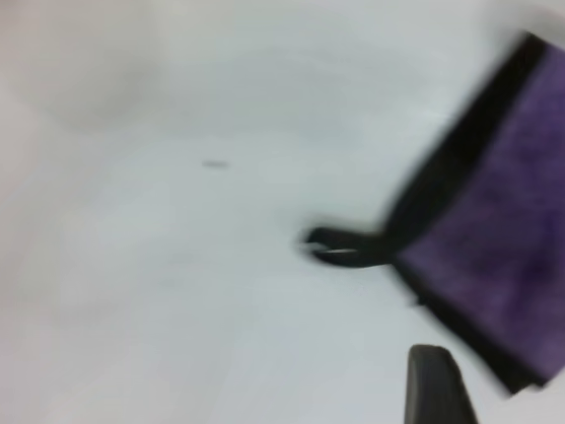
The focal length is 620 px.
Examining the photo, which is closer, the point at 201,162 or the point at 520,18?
the point at 520,18

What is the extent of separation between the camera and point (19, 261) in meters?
0.360

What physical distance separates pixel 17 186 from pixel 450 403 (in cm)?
30.7

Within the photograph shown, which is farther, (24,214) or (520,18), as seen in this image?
(24,214)

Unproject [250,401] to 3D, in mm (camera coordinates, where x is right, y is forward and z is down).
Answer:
(-18, 342, 105)

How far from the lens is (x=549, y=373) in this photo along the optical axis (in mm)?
284

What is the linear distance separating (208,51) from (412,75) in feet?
0.318

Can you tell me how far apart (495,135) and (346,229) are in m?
0.081

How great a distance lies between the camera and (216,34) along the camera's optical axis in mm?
294

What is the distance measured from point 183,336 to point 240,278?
0.168ft

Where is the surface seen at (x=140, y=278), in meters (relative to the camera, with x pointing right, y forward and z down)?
(-0.078, 0.341, 0.037)

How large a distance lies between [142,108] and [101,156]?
0.120 feet

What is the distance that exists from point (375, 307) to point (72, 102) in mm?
188

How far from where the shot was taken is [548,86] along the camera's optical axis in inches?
10.01

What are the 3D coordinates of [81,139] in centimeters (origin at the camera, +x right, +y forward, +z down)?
(-10.5, 32.9, -3.8)

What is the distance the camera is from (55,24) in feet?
1.038

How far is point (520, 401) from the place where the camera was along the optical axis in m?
0.299

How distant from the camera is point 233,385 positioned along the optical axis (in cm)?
34.2

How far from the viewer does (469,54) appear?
264 mm

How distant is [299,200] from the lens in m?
0.303

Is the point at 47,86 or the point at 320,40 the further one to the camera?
the point at 47,86
